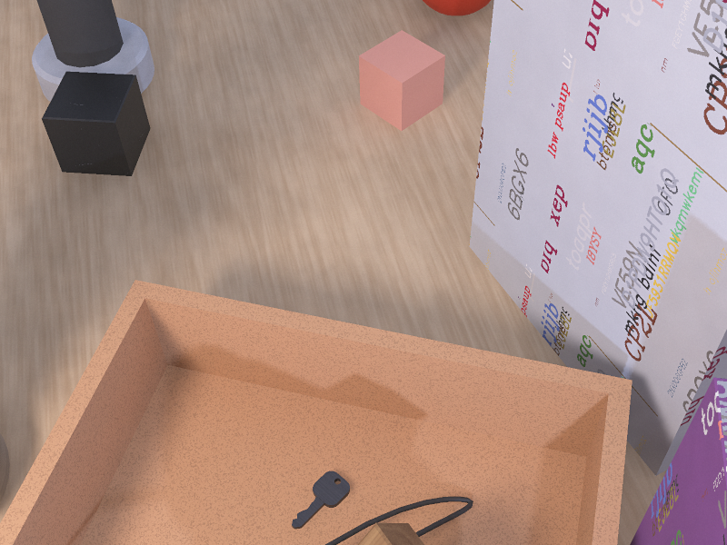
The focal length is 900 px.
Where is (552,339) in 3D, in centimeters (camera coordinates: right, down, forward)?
(12.6, 4.4, 59.5)

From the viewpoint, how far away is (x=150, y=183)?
2.342 ft

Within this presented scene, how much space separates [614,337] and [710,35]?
0.681 ft

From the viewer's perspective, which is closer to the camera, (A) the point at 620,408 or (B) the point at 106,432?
(A) the point at 620,408

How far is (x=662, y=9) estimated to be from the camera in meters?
0.38

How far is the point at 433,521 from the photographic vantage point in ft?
1.72

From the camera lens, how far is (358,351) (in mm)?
525

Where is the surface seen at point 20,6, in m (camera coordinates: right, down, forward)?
(-0.336, -0.260, 0.877)

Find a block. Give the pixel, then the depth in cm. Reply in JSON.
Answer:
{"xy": [97, 123], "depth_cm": 67.8}

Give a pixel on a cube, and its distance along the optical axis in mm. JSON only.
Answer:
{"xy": [402, 79], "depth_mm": 712}

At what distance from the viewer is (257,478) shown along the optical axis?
0.54 metres

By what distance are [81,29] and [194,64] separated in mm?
113

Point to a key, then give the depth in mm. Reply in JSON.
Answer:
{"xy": [323, 497], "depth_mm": 530}

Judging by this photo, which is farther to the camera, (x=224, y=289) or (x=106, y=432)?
(x=224, y=289)

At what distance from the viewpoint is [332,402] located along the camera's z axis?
1.890 ft

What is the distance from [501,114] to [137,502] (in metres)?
0.32

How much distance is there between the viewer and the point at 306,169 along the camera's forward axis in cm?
72.0

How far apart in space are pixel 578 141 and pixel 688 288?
0.10m

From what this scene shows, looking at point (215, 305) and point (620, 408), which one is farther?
point (215, 305)

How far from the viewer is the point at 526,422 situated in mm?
536
